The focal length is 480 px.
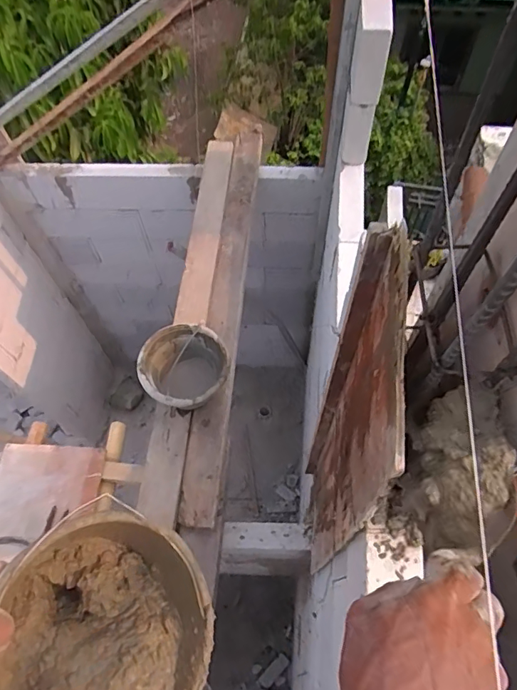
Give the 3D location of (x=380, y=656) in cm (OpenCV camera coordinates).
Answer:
(7.0, 17.9, 26.6)

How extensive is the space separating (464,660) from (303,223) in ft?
7.036

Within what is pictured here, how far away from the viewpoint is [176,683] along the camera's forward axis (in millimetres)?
522

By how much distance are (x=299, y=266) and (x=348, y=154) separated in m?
1.010

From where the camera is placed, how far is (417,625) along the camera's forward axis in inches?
10.65

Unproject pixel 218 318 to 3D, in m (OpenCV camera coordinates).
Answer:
(-0.137, -0.089, 1.630)

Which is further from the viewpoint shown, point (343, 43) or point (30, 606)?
point (343, 43)

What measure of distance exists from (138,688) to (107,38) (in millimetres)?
1632

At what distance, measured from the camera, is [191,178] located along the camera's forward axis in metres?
2.088

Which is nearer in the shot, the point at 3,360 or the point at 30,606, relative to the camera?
the point at 30,606

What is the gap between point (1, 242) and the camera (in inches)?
89.84

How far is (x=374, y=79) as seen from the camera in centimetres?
127.7

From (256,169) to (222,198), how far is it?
24.0 cm

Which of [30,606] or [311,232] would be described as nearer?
[30,606]

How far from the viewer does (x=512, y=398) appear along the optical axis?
1.392 feet

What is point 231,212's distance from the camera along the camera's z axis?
1867 mm

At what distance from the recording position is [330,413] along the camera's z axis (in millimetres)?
1051

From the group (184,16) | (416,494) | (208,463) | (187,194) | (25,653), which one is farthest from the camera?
(187,194)

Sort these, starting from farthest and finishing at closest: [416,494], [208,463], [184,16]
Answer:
[184,16], [208,463], [416,494]

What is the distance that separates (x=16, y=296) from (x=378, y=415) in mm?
2179

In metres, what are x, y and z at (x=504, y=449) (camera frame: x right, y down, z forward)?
(0.191, 0.082, 0.370)

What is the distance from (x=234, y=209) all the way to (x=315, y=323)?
1201 millimetres

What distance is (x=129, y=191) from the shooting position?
2.150m
